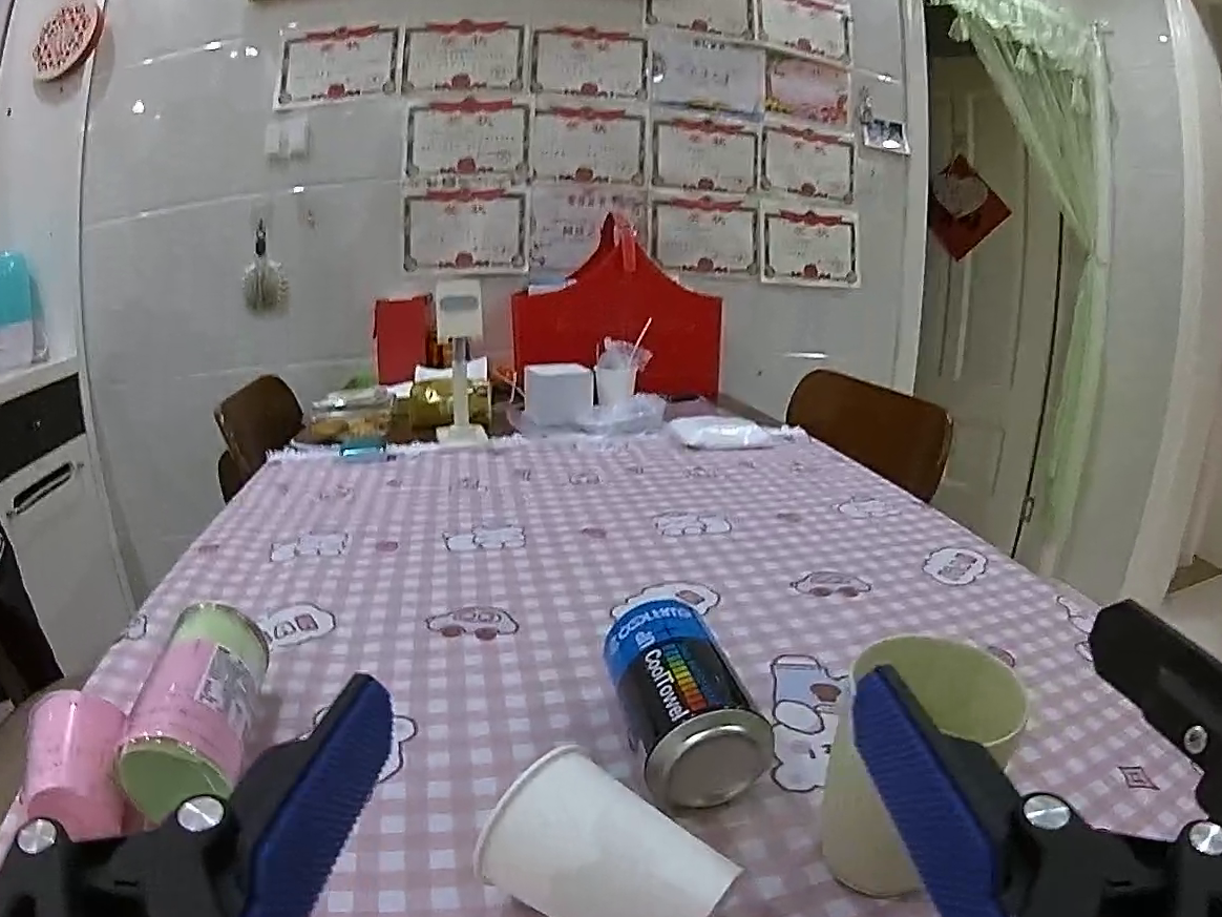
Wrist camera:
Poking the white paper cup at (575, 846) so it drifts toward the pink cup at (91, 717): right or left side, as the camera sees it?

Right

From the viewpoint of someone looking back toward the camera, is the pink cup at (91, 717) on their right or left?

Right

